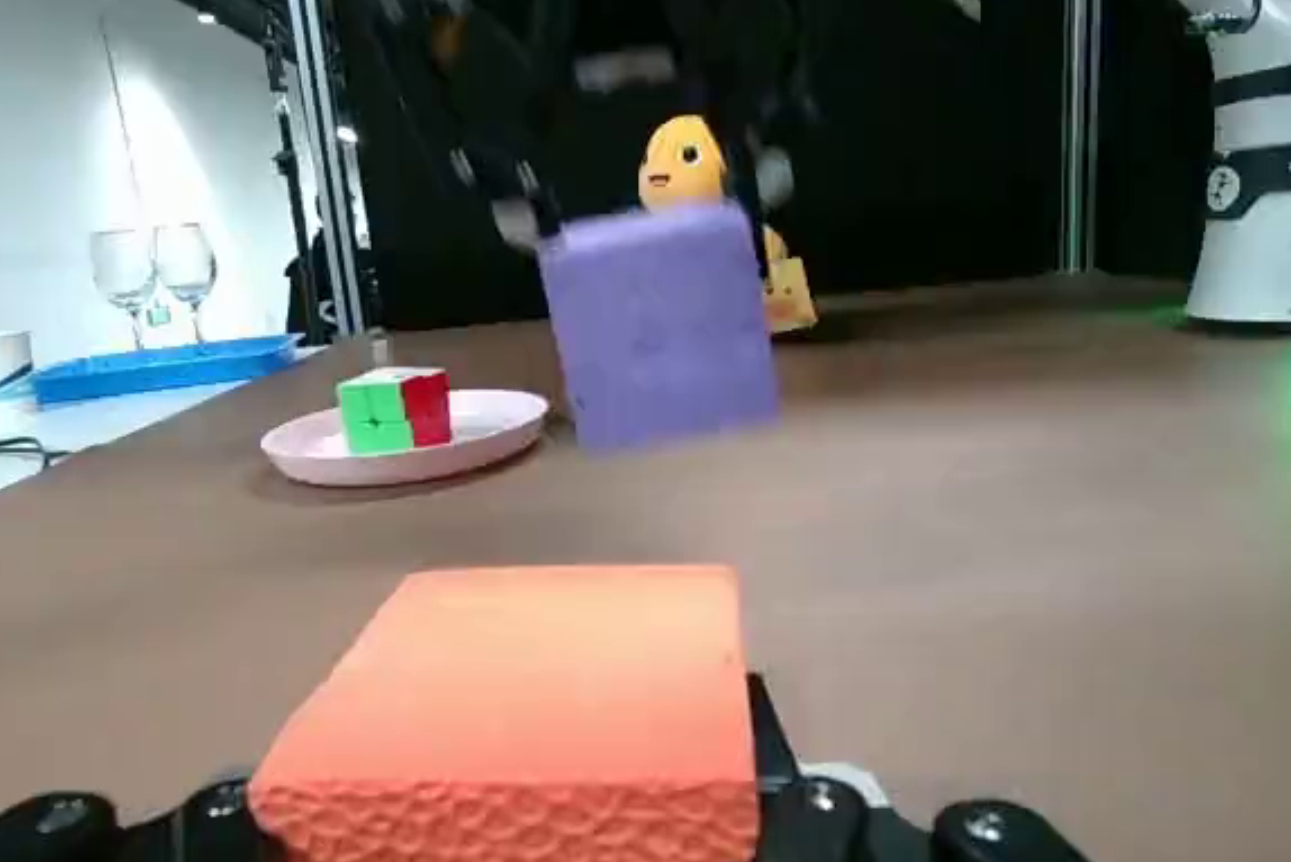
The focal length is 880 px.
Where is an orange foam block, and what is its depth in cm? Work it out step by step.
Location: (518, 766)
Edge pixels: (266, 759), (752, 759)
Span in the image = 752 − 266 = 486 px
True span ≈ 5.6 cm
Depth = focal length × true span / span in the image = 880 × 5.6 / 486 = 10.1 cm
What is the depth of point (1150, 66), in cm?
115.8
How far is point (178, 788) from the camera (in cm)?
22.6
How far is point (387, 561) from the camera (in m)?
0.380
